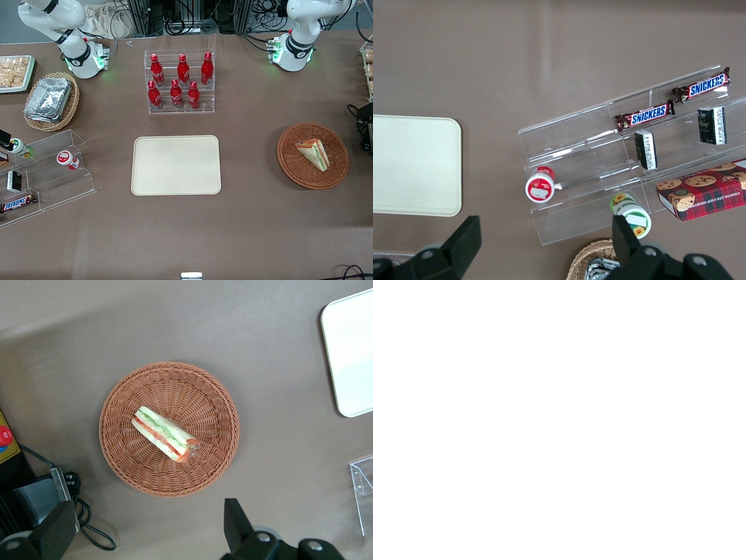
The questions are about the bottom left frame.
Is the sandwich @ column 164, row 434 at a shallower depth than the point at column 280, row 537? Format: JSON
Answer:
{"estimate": true}
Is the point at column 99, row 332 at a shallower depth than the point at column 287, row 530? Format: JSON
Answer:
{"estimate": true}
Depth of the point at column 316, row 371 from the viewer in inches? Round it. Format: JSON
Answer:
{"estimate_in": 23}
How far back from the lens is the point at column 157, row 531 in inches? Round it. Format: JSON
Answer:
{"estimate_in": 25}
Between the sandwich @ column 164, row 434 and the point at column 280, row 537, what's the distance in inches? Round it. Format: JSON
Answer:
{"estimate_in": 17}
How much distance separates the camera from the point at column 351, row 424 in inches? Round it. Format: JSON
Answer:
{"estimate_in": 24}
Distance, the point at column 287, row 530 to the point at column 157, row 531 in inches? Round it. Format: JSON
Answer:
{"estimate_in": 13}
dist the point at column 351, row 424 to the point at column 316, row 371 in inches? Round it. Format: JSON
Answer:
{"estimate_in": 6}
